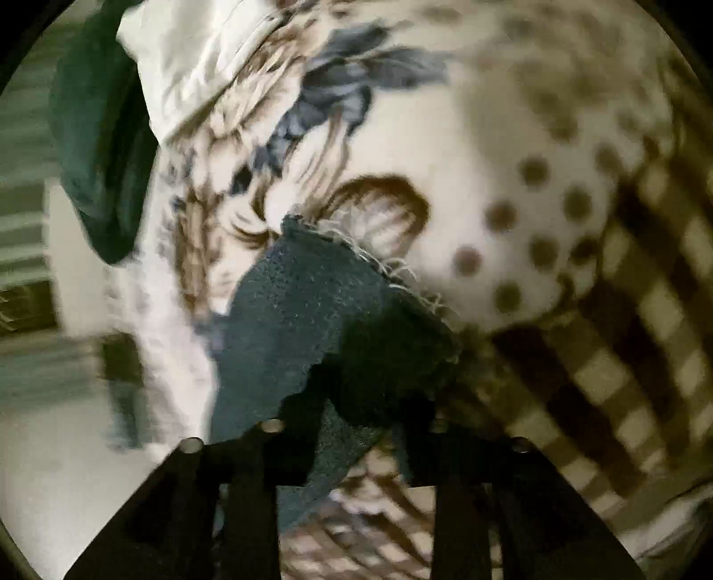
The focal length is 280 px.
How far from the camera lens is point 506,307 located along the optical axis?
78 mm

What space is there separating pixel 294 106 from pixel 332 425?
170 millimetres

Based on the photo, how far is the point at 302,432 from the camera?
0.078 m

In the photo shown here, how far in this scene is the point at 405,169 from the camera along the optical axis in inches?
3.60

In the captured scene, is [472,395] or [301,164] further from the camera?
[301,164]

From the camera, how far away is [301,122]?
122mm

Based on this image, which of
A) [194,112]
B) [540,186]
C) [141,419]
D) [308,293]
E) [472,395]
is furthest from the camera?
[141,419]

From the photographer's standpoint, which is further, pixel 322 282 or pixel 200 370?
pixel 200 370

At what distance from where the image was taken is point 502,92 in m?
0.064

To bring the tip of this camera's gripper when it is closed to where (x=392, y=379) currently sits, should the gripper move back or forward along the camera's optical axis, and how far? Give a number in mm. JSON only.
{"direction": "back", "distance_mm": 28}

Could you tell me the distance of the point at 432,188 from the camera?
0.285 ft

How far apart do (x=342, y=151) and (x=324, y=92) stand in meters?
0.042

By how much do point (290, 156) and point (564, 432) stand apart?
0.575 ft

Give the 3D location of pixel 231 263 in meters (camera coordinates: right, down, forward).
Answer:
(-0.084, -0.026, 0.174)

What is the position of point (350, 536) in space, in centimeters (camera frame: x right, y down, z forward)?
(-0.3, 17.7, 15.1)

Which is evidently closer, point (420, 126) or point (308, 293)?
point (420, 126)

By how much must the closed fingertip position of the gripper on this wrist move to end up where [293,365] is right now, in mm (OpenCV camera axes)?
(-32, -5, 4)

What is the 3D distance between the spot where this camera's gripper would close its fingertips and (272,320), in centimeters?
5.3

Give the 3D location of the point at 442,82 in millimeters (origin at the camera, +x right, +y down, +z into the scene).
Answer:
(34, -84, 76)

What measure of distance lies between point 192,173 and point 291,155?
16.6 cm

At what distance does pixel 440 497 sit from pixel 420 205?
90mm

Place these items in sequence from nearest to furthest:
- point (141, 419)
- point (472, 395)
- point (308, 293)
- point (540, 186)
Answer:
point (540, 186), point (472, 395), point (308, 293), point (141, 419)

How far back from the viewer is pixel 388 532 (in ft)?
0.426

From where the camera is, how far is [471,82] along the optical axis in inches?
2.76

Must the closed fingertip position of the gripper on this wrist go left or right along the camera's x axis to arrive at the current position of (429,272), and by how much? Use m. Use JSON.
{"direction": "right", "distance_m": 0.025}

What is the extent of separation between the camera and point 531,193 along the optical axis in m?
0.068
